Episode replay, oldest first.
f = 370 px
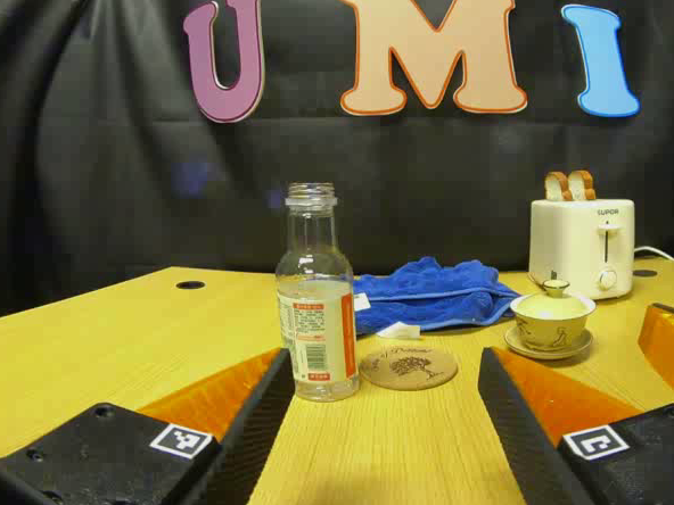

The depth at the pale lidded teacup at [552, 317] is 11.4 inches.
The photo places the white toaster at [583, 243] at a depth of 16.3 inches.
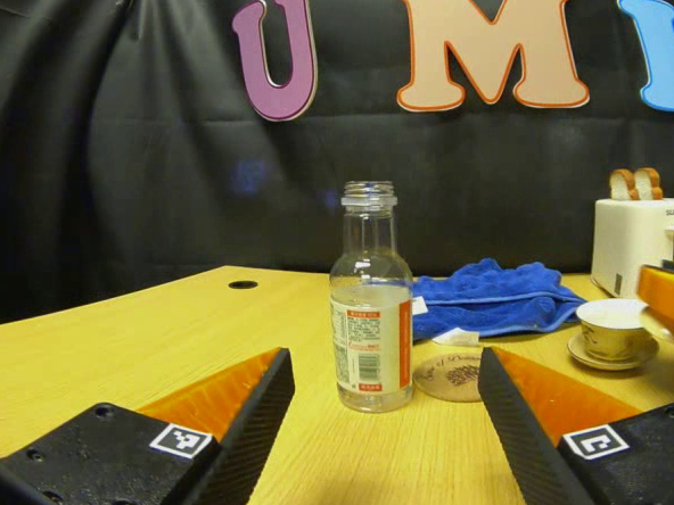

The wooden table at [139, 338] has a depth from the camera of 16.6 inches.
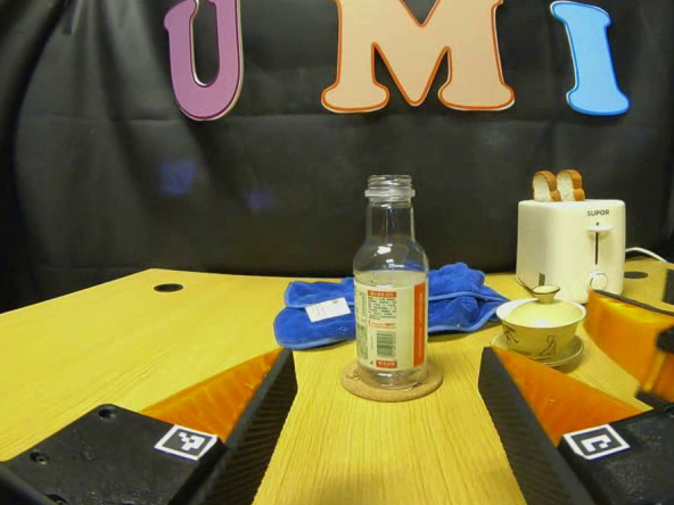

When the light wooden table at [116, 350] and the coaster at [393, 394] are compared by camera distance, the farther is the light wooden table.
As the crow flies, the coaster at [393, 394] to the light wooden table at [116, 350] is 12.7 inches.
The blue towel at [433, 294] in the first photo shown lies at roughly 18.0 inches from the camera.
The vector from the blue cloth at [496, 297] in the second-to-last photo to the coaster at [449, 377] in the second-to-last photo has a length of 5.9 inches.
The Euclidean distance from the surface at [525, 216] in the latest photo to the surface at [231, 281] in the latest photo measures 22.0 inches.
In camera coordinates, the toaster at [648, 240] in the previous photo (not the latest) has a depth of 13.2 inches.
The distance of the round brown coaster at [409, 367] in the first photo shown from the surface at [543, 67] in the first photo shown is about 25.4 inches.
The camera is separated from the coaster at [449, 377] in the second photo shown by 12.4 inches.
